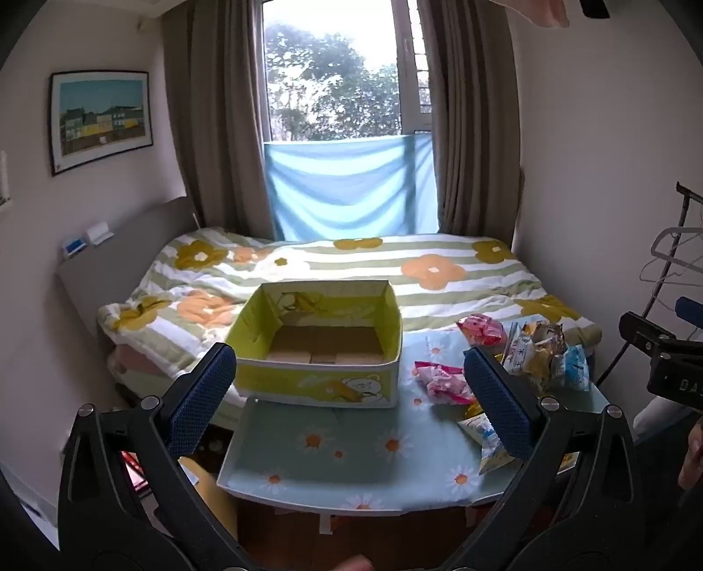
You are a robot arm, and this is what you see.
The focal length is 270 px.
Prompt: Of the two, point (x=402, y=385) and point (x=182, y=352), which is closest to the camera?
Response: That's point (x=402, y=385).

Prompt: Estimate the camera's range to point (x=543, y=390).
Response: 35.9 centimetres.

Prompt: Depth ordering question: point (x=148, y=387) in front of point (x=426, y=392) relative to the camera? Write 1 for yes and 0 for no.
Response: 0

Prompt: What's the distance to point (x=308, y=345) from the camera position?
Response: Depth: 60.0 centimetres.

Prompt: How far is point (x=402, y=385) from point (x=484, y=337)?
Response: Close to 19.8 centimetres.

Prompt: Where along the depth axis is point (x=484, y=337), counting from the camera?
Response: I'd say 50.6 centimetres.

